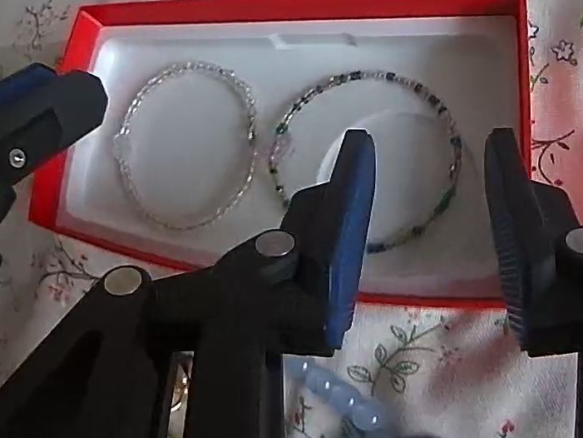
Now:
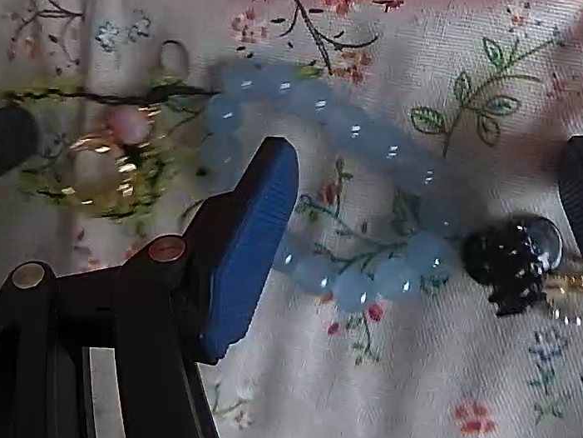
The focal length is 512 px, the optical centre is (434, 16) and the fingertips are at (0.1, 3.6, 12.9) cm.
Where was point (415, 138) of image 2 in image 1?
[352, 384]
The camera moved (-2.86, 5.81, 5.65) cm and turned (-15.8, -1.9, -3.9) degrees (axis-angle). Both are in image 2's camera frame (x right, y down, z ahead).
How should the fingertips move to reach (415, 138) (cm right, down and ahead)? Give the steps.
Match in image 1: (352, 384)
Lens distortion: too large to triangulate
Depth by eye ≈ 12.9 cm
Right of the camera = (x - centre x) * depth / focal length = (415 - 434) * 12.9 / 512 = -0.5 cm
Down from the camera = (y - centre y) * depth / focal length = (138 - 16) * 12.9 / 512 = 3.1 cm
From the fingertips = (right, down, depth) - fingertips = (-0.5, 3.1, 12.9) - (0.1, 3.6, 12.9) = (-0.6, -0.5, 0.0) cm
Between the fingers? yes
